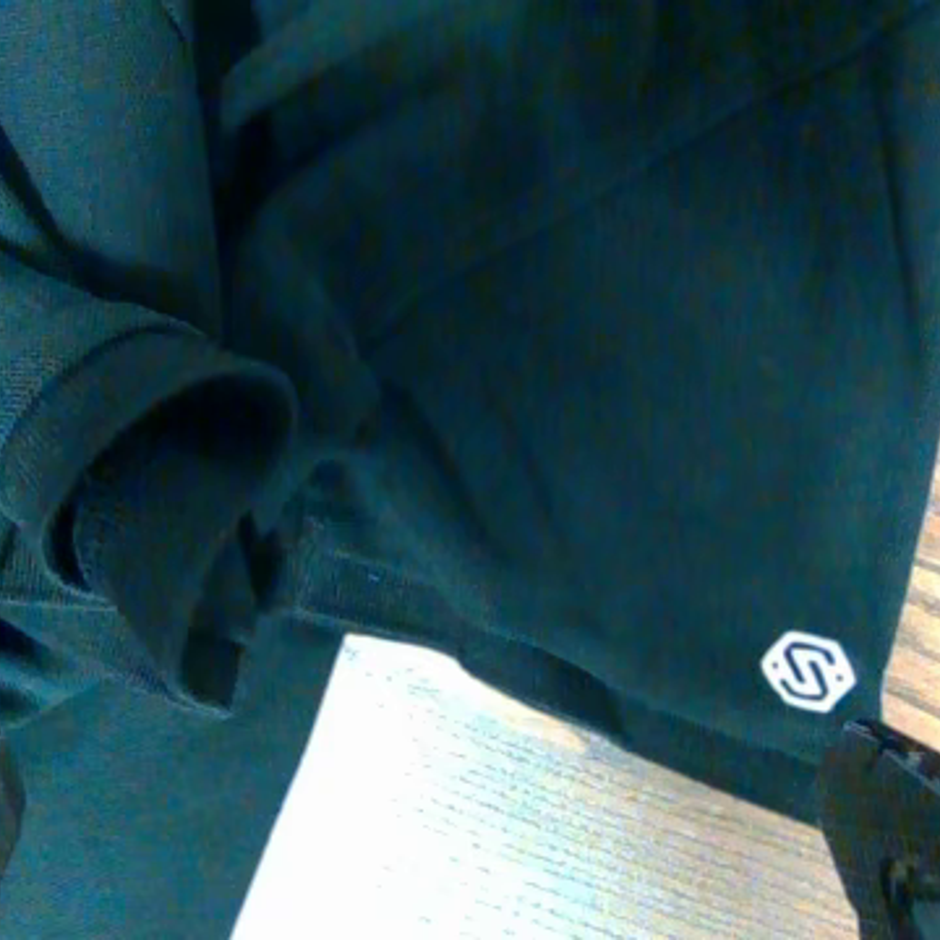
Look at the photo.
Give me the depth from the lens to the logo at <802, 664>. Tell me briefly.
Around 0.189 m.
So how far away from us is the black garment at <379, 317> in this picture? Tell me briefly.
0.176 m.
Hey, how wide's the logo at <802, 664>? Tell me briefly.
My estimate is 0.019 m.
